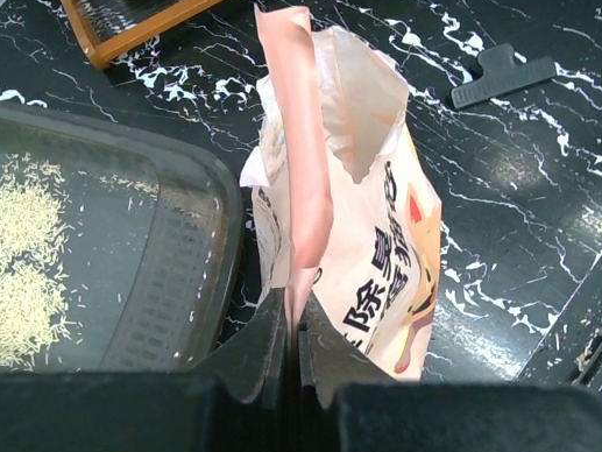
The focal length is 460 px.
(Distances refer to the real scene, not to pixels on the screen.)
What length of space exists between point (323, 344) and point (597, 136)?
42.5 centimetres

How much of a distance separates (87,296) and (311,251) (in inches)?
14.54

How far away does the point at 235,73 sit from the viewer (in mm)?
484

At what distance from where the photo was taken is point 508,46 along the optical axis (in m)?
0.429

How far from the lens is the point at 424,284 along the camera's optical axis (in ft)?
0.896

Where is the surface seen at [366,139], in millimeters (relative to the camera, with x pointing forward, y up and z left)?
(214, 40, -30)

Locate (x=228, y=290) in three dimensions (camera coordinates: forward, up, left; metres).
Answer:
(0.345, -0.049, 0.055)

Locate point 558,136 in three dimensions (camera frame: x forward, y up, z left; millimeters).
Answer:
(417, 81, -235)

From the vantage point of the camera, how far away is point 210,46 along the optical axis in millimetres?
499

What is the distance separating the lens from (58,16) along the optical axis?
543 mm

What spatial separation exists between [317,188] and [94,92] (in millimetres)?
472

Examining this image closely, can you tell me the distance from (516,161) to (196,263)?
298 millimetres

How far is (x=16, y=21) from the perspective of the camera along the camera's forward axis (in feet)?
1.806

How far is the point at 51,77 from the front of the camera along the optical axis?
519 mm

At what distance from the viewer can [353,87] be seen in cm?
21.9

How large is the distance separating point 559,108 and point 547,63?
0.045 metres

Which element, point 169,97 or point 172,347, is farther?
point 169,97

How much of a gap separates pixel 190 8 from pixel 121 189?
207 mm

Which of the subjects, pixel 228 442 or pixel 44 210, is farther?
pixel 44 210

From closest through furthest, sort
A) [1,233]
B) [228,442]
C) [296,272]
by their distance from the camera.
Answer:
[228,442], [296,272], [1,233]

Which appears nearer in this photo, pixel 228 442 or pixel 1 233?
pixel 228 442

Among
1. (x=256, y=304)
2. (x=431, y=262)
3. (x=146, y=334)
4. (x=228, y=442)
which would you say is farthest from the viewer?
(x=256, y=304)

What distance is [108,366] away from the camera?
13.06 inches
